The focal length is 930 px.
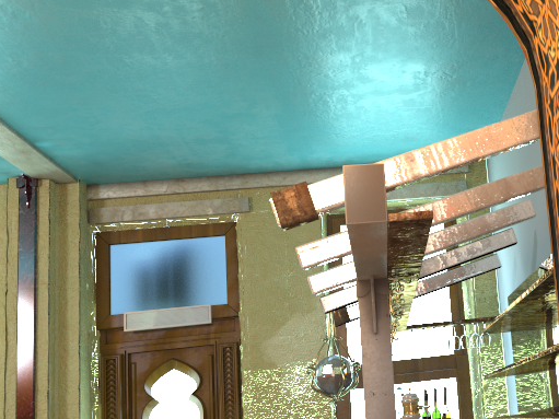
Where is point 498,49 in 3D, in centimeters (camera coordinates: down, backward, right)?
(-135, -768, 177)

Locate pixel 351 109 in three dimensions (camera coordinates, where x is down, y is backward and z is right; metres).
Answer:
(-0.95, -9.11, 0.67)

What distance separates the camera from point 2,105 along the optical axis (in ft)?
28.7

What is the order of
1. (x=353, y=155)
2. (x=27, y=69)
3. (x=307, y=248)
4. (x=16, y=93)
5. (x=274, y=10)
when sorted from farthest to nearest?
(x=353, y=155), (x=16, y=93), (x=27, y=69), (x=274, y=10), (x=307, y=248)

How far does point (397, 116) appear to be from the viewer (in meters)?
9.35

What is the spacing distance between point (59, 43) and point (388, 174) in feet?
12.5

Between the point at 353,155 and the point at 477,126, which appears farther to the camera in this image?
the point at 353,155

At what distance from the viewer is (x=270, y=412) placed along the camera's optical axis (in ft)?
35.1

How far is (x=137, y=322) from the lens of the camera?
11143 millimetres

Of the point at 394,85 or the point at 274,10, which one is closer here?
the point at 274,10

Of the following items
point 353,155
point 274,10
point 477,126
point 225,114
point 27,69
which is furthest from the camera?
point 353,155

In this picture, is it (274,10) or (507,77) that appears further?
(507,77)

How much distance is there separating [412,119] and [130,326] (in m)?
3.95

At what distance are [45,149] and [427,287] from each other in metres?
3.94

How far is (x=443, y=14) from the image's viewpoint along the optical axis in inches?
275

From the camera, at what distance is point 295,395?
1071 centimetres

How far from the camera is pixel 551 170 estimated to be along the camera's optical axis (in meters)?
4.04

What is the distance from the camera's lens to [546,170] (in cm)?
417

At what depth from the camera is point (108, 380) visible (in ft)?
36.5

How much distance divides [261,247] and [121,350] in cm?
185

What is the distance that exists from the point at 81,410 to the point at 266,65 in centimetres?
462

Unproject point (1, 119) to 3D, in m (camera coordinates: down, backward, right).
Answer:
(-0.78, -9.11, -2.30)

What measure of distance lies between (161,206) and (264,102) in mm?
2840
